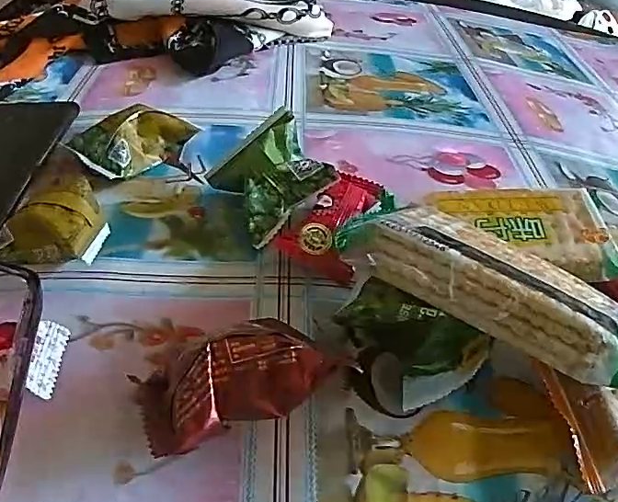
Operator: Note to self: check how much farther point (135, 286) is from the camera than the long wafer pack @ (491, 290).
Robot: How much farther point (135, 286) is than the long wafer pack @ (491, 290) from the camera: 5.7cm.
Operator: Note to self: check how much farther the crumpled scarf @ (151, 23) is from the camera than point (573, 405).
Robot: How much farther the crumpled scarf @ (151, 23) is than point (573, 405) from the camera: 23.9cm.
Operator: Note to self: check how much farther point (590, 169) is from the camera than point (85, 188).
Robot: How much farther point (590, 169) is than point (85, 188) from the camera: 11.2cm.
Operator: Note to self: check how much farther point (64, 267) is from the camera than the dark red packet @ (234, 382).
Robot: How much farther point (64, 267) is than the dark red packet @ (234, 382) from the camera: 7.5cm.
Operator: If I'm looking through this camera, how far away is point (387, 470)?
Robot: Point (387, 470) sits 17.6cm from the camera.
Operator: In this picture, how far from the camera is point (238, 226)?
Robot: The range from the camera to point (238, 226) is 26.5cm.
Operator: Tell me the distance between point (590, 169) and the long wafer pack @ (491, 290).
Robot: Measured point to point, point (590, 169) and the long wafer pack @ (491, 290) are 23.1cm apart.
